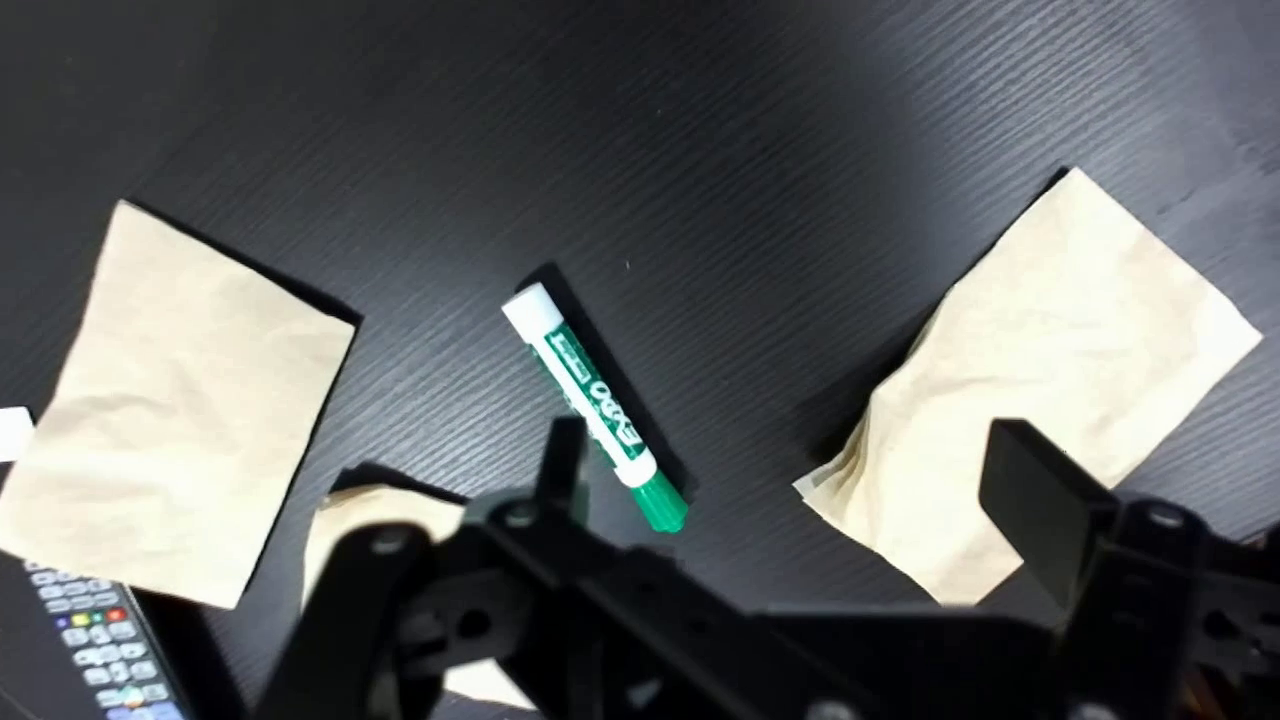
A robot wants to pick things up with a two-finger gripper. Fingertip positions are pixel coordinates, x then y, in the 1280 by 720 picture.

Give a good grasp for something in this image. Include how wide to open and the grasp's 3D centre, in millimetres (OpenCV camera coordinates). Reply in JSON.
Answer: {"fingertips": [[573, 426], [644, 388]], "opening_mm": 35, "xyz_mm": [-16, 19, 307]}

